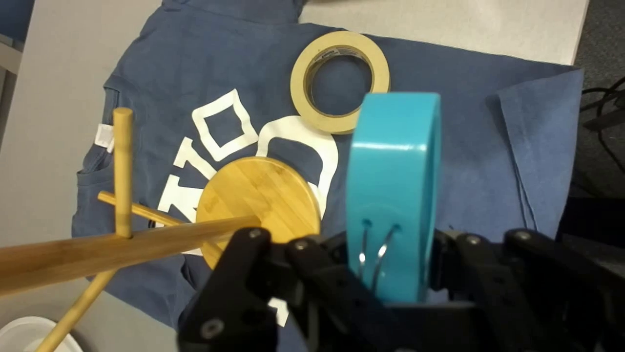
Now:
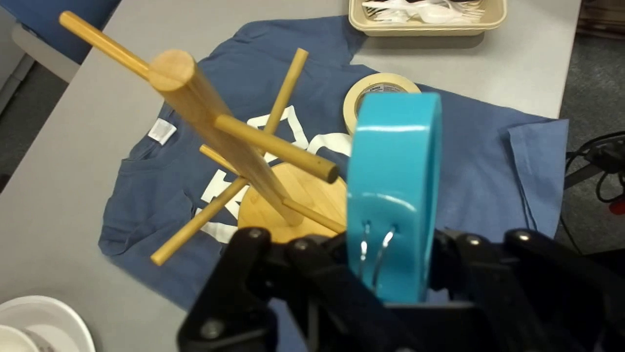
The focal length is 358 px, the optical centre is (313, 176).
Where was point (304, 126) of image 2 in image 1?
[251, 114]
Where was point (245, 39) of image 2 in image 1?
[175, 6]
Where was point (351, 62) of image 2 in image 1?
[300, 20]
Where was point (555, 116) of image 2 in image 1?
[570, 59]
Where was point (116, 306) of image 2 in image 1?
[102, 320]
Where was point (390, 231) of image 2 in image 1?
moved
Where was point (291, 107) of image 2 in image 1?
[234, 91]
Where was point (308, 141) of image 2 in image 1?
[257, 132]
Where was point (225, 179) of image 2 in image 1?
[179, 184]
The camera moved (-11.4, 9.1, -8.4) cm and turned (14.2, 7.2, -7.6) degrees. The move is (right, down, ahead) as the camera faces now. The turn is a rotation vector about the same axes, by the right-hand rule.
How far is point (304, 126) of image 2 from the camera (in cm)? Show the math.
Same point in image 1: (251, 114)
Lens distortion: small
With the camera's turn undone = (251, 114) rotated by (-14.2, -7.2, 7.6) degrees = (208, 192)
Disparity in x = 208 - 304 = -96 px
Pixels from centre = 208 - 313 = -105 px
Depth = (focal length * move right - pixels from centre * move ahead) / disparity = (358 * (-11.4) - (-105) * (-8.4)) / (-96) = (-4081.2 - 882) / (-96) = -4963.2 / (-96) = 51.7 cm
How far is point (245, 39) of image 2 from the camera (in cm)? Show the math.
Same point in image 1: (175, 6)
Lens distortion: small
With the camera's turn undone = (175, 6) rotated by (-14.2, -7.2, 7.6) degrees = (153, 81)
Disparity in x = 153 - 245 = -92 px
Pixels from centre = 153 - 313 = -160 px
Depth = (focal length * move right - pixels from centre * move ahead) / disparity = (358 * (-11.4) - (-160) * (-8.4)) / (-92) = (-4081.2 - 1344) / (-92) = -5425.2 / (-92) = 59.0 cm
